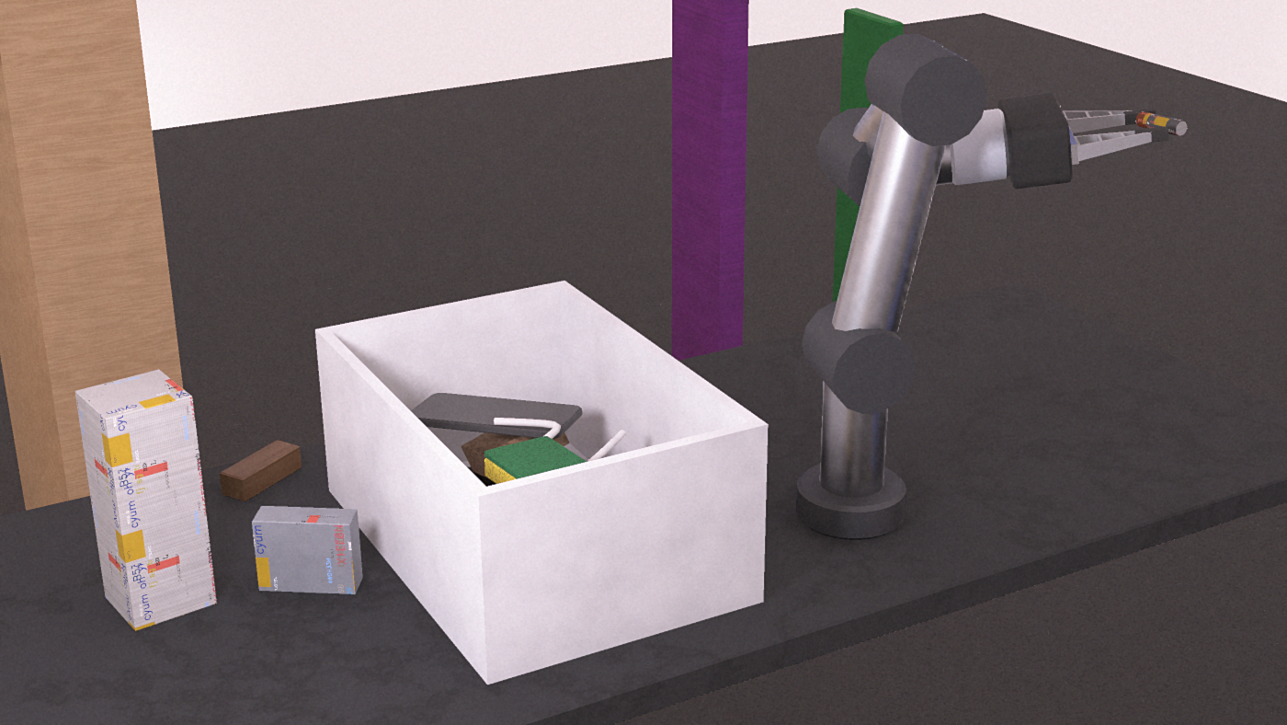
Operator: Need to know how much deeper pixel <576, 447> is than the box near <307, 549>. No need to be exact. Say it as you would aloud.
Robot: twenty-seven centimetres
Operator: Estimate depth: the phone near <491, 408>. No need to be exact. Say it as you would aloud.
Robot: one hundred sixty-six centimetres
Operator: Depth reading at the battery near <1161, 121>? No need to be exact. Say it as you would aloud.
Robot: one hundred fifty-seven centimetres
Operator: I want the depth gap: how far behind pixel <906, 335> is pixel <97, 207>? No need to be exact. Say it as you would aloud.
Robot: fifty-eight centimetres
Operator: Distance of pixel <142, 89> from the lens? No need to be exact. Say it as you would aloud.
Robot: two hundred sixty-two centimetres
